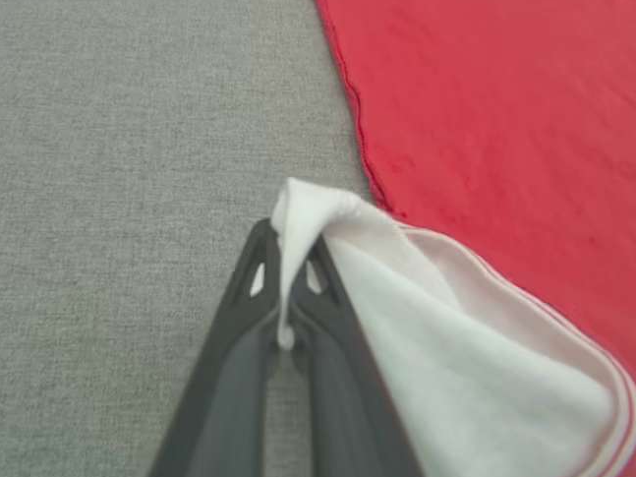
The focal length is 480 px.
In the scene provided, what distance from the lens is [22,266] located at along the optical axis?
6.58 inches

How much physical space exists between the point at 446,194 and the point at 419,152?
0.025m

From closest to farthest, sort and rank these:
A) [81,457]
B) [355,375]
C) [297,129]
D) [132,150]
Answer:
[355,375] < [81,457] < [132,150] < [297,129]

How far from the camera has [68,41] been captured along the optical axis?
0.758 ft

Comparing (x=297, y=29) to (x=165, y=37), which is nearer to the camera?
(x=165, y=37)

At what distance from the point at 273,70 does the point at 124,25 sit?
0.288 ft

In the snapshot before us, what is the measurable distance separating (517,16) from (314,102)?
184mm

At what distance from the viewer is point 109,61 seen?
228mm

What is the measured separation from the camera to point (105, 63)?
227mm

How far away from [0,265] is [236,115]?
12.0cm

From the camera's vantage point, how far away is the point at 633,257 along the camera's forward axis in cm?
22.5

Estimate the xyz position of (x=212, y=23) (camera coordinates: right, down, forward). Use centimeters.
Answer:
(-6.0, -12.4, 26.2)

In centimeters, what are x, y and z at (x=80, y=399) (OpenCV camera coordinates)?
(-7.8, 5.3, 15.2)

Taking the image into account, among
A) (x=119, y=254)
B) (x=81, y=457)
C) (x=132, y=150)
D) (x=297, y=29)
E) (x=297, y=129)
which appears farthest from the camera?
(x=297, y=29)

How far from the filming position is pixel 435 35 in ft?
0.959

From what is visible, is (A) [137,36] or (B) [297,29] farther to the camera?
(B) [297,29]

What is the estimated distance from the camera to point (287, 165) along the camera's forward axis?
21.6cm

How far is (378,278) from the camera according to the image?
121 mm

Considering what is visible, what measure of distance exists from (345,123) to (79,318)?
0.149 m

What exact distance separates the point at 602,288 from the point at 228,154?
0.167 meters

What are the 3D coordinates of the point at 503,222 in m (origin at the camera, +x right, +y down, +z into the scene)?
(0.079, -0.007, 0.216)

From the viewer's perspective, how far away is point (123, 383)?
0.158 metres

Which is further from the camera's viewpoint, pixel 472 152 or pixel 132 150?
pixel 472 152
